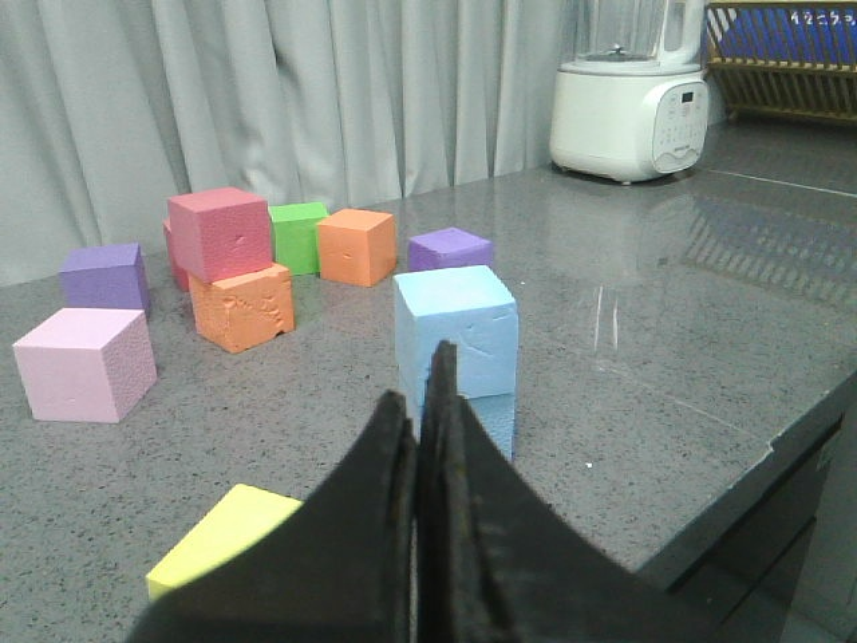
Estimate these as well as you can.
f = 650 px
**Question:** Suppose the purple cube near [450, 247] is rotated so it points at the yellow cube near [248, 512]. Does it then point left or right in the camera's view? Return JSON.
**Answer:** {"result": "left"}

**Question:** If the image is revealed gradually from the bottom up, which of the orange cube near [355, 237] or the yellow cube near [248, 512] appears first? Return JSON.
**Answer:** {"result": "the yellow cube"}

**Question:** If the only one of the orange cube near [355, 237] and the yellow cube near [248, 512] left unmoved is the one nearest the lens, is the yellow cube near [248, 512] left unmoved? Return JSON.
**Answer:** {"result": "yes"}

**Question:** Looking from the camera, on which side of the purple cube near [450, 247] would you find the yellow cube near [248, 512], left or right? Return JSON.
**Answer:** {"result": "left"}

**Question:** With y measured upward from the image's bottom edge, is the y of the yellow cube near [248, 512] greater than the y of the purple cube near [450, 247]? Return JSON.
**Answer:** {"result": "no"}

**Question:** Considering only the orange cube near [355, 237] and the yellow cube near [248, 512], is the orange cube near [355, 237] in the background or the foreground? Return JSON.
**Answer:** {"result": "the background"}

